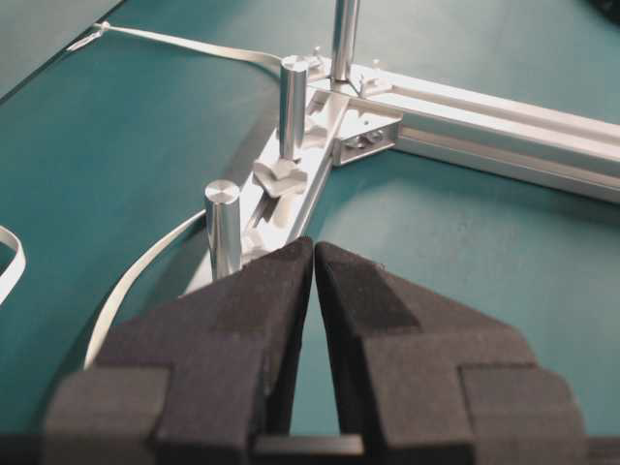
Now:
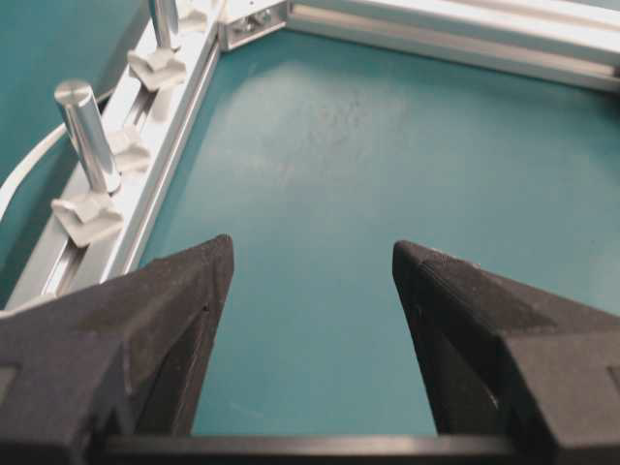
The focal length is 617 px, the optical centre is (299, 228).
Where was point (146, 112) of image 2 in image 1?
[266, 219]
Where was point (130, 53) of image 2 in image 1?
[255, 161]
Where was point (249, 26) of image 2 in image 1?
[360, 144]
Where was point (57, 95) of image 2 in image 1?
[209, 193]
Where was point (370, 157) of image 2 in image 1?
[480, 277]
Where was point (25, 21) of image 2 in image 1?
[149, 128]
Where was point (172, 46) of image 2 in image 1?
[294, 157]
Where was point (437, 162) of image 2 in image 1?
[549, 287]
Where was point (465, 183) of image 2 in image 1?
[580, 311]
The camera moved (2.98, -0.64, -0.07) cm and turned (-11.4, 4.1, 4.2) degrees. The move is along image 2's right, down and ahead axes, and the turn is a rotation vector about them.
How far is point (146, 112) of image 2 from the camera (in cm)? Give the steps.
In image 1: (266, 219)
Lens distortion: small
With the camera's turn undone = (266, 219) rotated by (11.4, -4.1, -4.2) degrees = (215, 98)
Disparity in x = 215 - 146 = 69 px
Pixels from centre = 215 - 299 = -84 px
Depth = (focal length * move right - pixels from centre * move ahead) / disparity = (617 * 2.98 - (-84) * (-0.07)) / 69 = (1838.66 - 5.88) / 69 = 1832.78 / 69 = 26.6 cm
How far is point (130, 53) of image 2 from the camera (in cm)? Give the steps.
In image 1: (255, 161)
Lens distortion: small
With the camera's turn undone = (255, 161) rotated by (11.4, -4.1, -4.2) degrees = (198, 37)
Disparity in x = 198 - 130 = 68 px
Pixels from centre = 198 - 299 = -101 px
Depth = (focal length * move right - pixels from centre * move ahead) / disparity = (617 * 2.98 - (-101) * (-0.07)) / 68 = (1838.66 - 7.07) / 68 = 1831.59 / 68 = 26.9 cm
